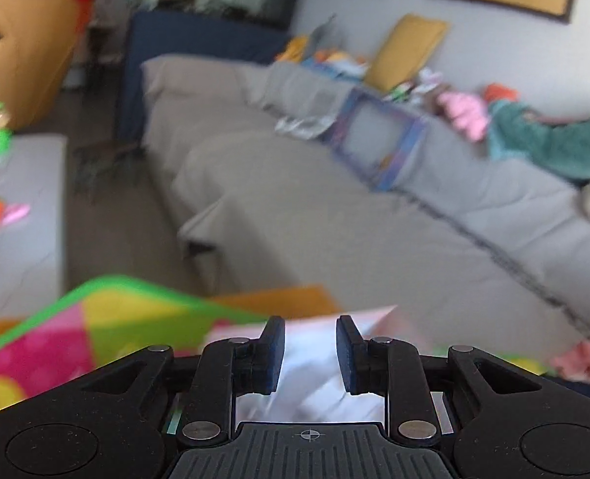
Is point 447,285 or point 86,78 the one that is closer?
point 447,285

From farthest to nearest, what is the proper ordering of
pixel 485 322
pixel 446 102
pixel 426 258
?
pixel 446 102 > pixel 426 258 > pixel 485 322

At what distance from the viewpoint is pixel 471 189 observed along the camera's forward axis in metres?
0.980

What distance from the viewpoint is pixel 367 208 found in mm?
961

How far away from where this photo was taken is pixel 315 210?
35.12 inches

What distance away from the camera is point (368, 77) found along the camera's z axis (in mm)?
1425

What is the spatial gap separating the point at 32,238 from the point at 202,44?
1653 millimetres

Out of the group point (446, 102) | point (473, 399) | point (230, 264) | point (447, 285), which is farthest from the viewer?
point (446, 102)

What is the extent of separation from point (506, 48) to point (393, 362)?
4.530 feet

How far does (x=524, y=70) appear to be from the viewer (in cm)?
97.3

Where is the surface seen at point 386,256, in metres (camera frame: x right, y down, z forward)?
(0.189, 0.036, 0.748)

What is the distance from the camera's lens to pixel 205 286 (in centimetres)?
115.6

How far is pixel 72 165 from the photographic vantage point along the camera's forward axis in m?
1.687

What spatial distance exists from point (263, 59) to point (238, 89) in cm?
36.4

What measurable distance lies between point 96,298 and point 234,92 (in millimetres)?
1721

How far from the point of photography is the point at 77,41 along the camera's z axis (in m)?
1.403

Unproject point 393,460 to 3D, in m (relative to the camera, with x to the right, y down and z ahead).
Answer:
(0.016, 0.037, 0.051)

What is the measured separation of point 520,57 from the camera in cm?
97.8

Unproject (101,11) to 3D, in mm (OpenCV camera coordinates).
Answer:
(-2283, -2628, 3205)

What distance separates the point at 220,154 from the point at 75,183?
0.902 metres

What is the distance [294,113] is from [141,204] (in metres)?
0.834

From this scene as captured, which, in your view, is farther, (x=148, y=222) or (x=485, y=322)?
(x=148, y=222)

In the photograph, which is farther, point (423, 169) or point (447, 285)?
point (423, 169)
